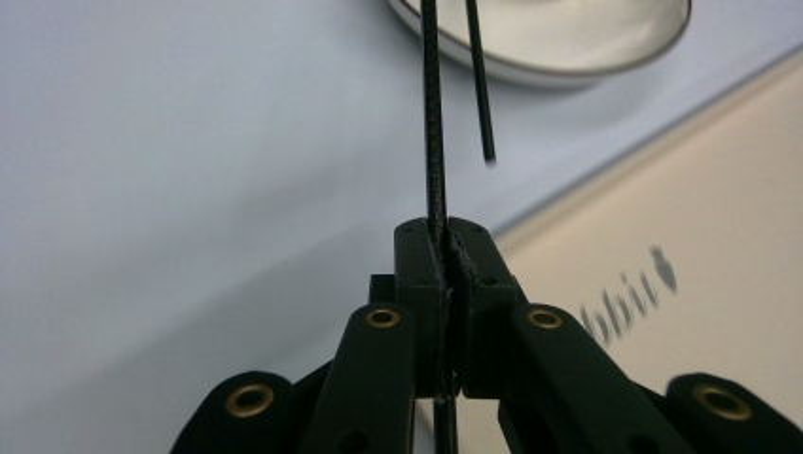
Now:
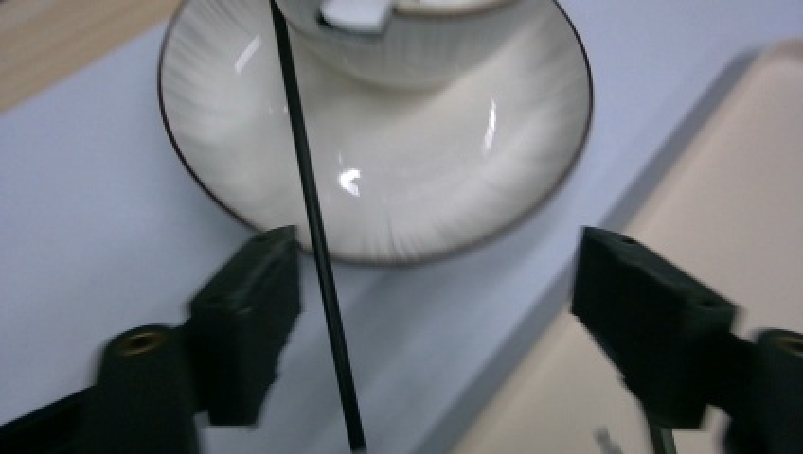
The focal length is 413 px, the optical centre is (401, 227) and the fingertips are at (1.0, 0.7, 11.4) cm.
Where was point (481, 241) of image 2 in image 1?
[596, 73]
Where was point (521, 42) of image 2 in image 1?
out of view
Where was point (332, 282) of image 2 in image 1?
[483, 69]
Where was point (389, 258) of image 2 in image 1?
[523, 60]
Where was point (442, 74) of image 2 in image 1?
out of view
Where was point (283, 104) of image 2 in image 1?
out of view
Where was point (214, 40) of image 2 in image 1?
out of view
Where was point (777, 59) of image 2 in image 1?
out of view
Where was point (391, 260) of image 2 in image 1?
[524, 61]
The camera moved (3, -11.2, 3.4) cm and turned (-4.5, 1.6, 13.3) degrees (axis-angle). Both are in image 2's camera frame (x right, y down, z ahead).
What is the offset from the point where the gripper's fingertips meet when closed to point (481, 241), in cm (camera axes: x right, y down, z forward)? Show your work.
Match in image 1: (596, 73)
Lens distortion: small
Corrected for the turn = (596, 73) rotated by (4.5, -1.6, -13.3) degrees = (544, -4)
Parallax in y = -4 - 241 = -245 px
Pixels from centre = -4 - 227 = -231 px
Depth = (focal length * move down - pixels from centre * move ahead) / parallax = (413 * (-11.2) - (-231) * 3.4) / (-245) = (-4625.6 - (-785.4)) / (-245) = -3840.2 / (-245) = 15.7 cm
Right of the camera = (x - centre x) * depth / focal length = (481 - 401) * 15.7 / 413 = 3.0 cm
Down from the camera = (y - centre y) * depth / focal length = (241 - 227) * 15.7 / 413 = 0.5 cm
From the fingertips = (right, down, depth) - fingertips = (3.0, 0.5, 15.7) - (1.0, 0.7, 11.4) = (2.0, -0.2, 4.3) cm
Would the fingertips close on that exact spot? no
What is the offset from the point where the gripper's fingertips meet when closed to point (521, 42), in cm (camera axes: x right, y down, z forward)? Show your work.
Match in image 1: out of view, so can't triangulate
Depth by eye ~ 20.3 cm
Right of the camera = (x - centre x) * depth / focal length = (521 - 401) * 20.3 / 413 = 5.9 cm
Down from the camera = (y - centre y) * depth / focal length = (42 - 227) * 20.3 / 413 = -9.1 cm
From the fingertips = (right, down, depth) - fingertips = (5.9, -9.1, 20.3) - (1.0, 0.7, 11.4) = (4.9, -9.8, 8.9) cm
Would the fingertips close on that exact spot? no
